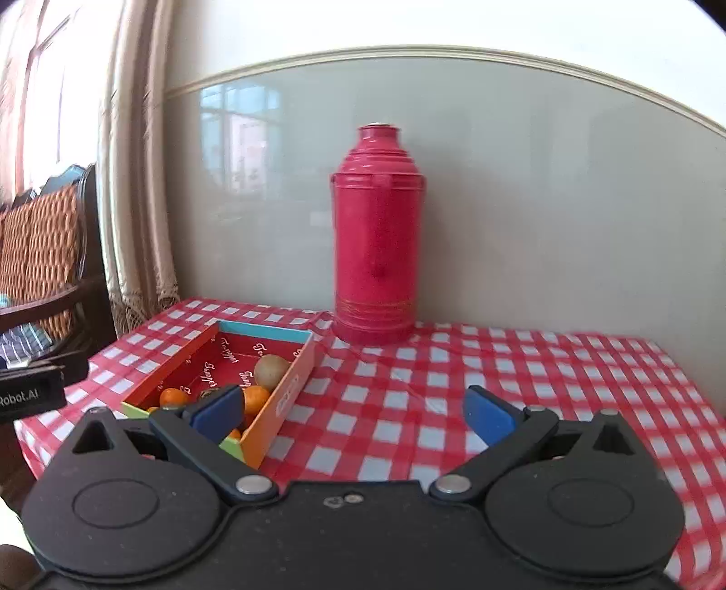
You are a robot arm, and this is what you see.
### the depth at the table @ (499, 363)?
It's about 50.6 centimetres away.

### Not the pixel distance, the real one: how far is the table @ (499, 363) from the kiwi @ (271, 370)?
They're about 35.2 centimetres apart.

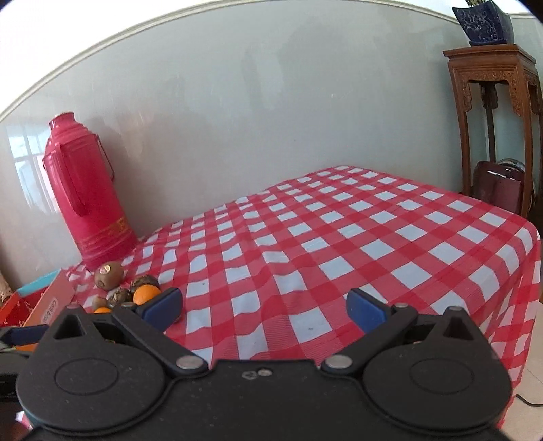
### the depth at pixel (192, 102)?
It's about 54.4 centimetres away.

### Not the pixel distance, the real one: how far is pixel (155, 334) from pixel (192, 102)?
They're about 60.6 centimetres apart.

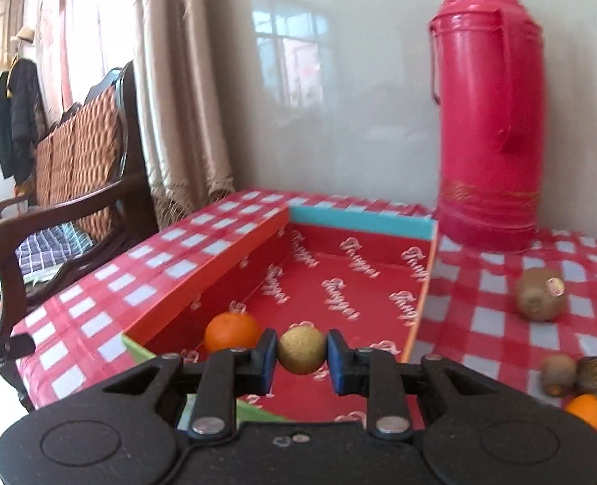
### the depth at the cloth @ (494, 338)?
It's about 20.8 centimetres away.

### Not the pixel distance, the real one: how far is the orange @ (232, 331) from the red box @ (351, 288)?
They're about 13.2 centimetres apart.

